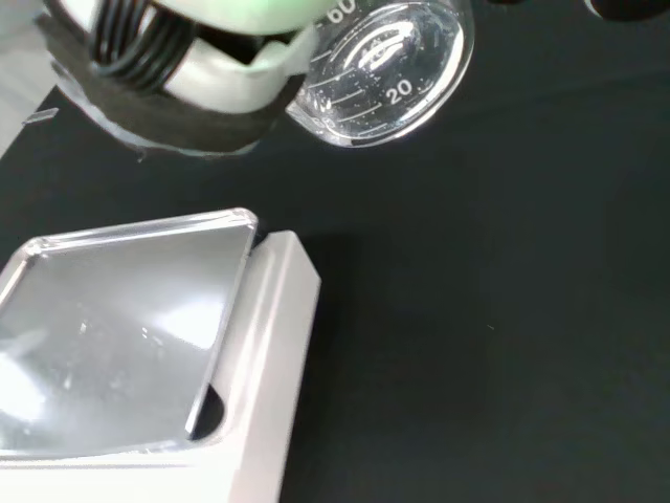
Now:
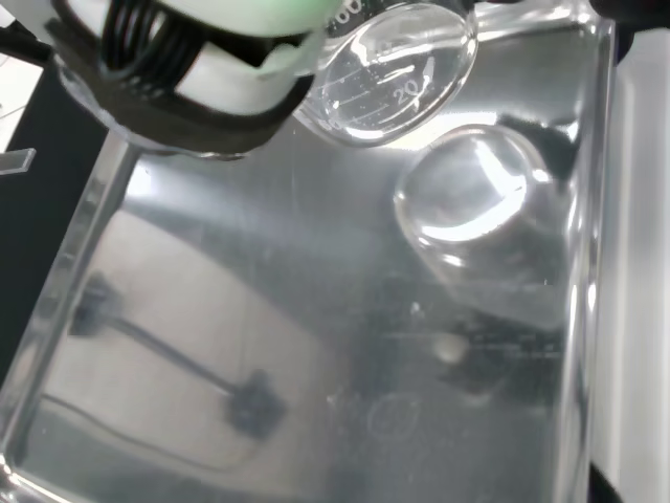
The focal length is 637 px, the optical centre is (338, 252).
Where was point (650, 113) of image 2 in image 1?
[276, 264]
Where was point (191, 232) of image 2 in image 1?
[50, 318]
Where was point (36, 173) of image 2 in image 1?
out of view
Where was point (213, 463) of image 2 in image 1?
[47, 421]
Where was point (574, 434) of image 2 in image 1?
[211, 379]
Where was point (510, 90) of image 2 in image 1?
[217, 251]
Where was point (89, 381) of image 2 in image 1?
out of view
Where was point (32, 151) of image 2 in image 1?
out of view
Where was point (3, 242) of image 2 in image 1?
out of view
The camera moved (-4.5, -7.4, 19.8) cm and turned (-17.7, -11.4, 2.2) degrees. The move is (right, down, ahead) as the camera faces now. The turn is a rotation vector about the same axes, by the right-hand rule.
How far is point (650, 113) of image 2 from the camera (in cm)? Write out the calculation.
Same point in image 1: (276, 264)
Lens distortion: small
Corrected for the turn = (276, 264) rotated by (17.7, 11.4, -2.2) degrees = (401, 61)
Disparity in x = 401 - 650 = -249 px
Pixels from centre = 401 - 338 = 63 px
Depth = (focal length · move right - pixels from centre · move ahead) / disparity = (637 · (-4.5) - 63 · 19.8) / (-249) = (-2866.5 - 1247.4) / (-249) = -4113.9 / (-249) = 16.5 cm
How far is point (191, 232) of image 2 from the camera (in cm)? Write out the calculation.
Same point in image 1: (50, 318)
Lens distortion: small
Corrected for the turn = (50, 318) rotated by (17.7, 11.4, -2.2) degrees = (189, 129)
Disparity in y = 129 - 232 = -103 px
Pixels from centre = 129 - 252 = -123 px
Depth = (focal length · move down - pixels from centre · move ahead) / disparity = (637 · (-7.4) - (-123) · 19.8) / (-103) = (-4713.8 - (-2435.4)) / (-103) = -2278.4 / (-103) = 22.1 cm
